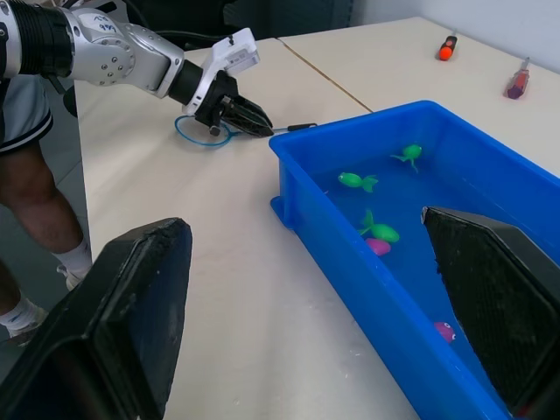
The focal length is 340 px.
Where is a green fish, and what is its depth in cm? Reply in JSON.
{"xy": [383, 232], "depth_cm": 30.4}
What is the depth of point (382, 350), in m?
0.239
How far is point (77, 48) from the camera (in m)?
0.308
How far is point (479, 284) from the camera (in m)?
0.073
